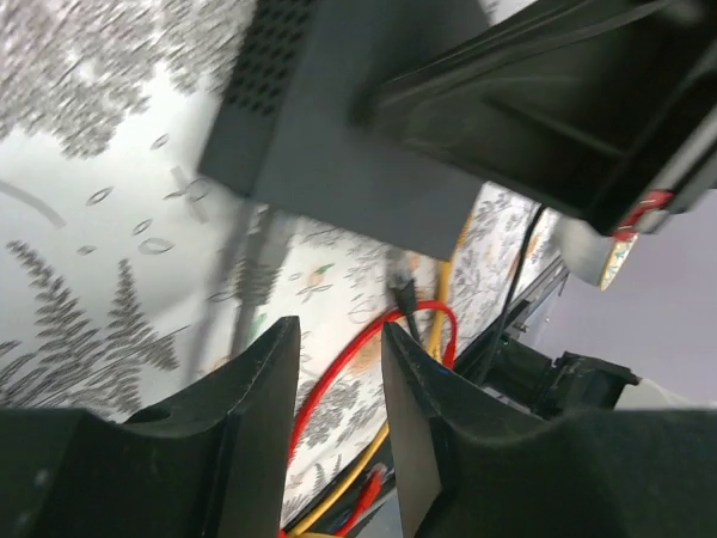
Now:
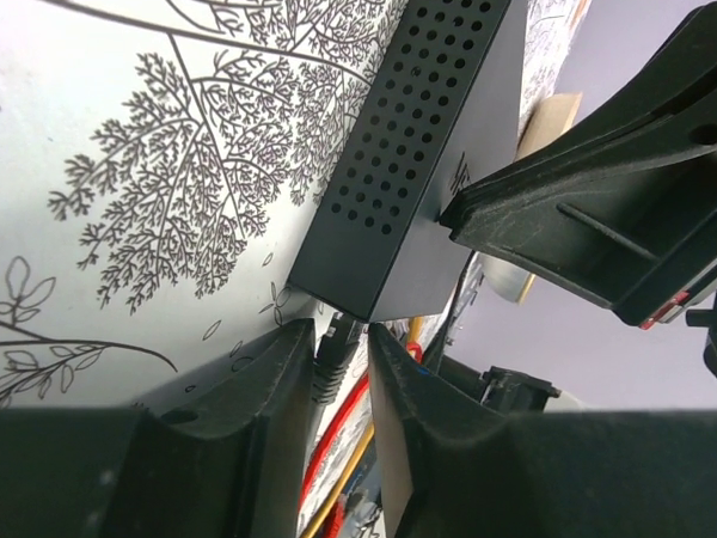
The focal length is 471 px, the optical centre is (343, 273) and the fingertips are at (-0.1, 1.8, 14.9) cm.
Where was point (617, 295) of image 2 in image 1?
[586, 202]
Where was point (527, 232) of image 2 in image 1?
[456, 128]
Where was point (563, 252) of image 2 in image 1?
[512, 154]
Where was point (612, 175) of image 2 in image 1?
[540, 51]
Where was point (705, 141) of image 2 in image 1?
[643, 1]
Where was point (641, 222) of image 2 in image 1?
[594, 111]
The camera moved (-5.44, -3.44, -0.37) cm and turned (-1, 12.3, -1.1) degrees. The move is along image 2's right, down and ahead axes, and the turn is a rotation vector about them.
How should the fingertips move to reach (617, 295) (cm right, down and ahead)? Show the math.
In image 1: (586, 202)
Lens distortion: small
With the camera's turn undone = (586, 202) rotated by (1, -12.3, 1.1) degrees = (471, 203)
Disparity in x = 471 - 617 = -146 px
Pixels from centre = 471 - 343 = 128 px
Depth = (focal length * move right - pixels from centre * move ahead) / disparity = (471 * (-5.44) - 128 * (-0.37)) / (-146) = (-2562.24 - (-47.36)) / (-146) = -2514.88 / (-146) = 17.2 cm
Right of the camera = (x - centre x) * depth / focal length = (617 - 343) * 17.2 / 471 = 10.0 cm
Down from the camera = (y - centre y) * depth / focal length = (295 - 273) * 17.2 / 471 = 0.8 cm
From the fingertips = (right, down, depth) - fingertips = (10.0, 0.8, 17.2) - (-0.1, 1.8, 14.9) = (10.1, -1.0, 2.3) cm
Would closing now pinch that exact spot? no
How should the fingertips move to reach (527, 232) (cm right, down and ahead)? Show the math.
In image 1: (456, 128)
Lens distortion: small
With the camera's turn undone = (456, 128) rotated by (1, -12.3, 1.1) degrees = (356, 124)
Disparity in x = 356 - 527 = -171 px
Pixels from centre = 356 - 343 = 13 px
Depth = (focal length * move right - pixels from centre * move ahead) / disparity = (471 * (-5.44) - 13 * (-0.37)) / (-171) = (-2562.24 - (-4.81)) / (-171) = -2557.43 / (-171) = 15.0 cm
Right of the camera = (x - centre x) * depth / focal length = (527 - 343) * 15.0 / 471 = 5.9 cm
Down from the camera = (y - centre y) * depth / focal length = (232 - 273) * 15.0 / 471 = -1.3 cm
From the fingertips = (right, down, depth) - fingertips = (5.9, -1.3, 15.0) - (-0.1, 1.8, 14.9) = (6.0, -3.1, 0.1) cm
Would closing now pinch that exact spot? no
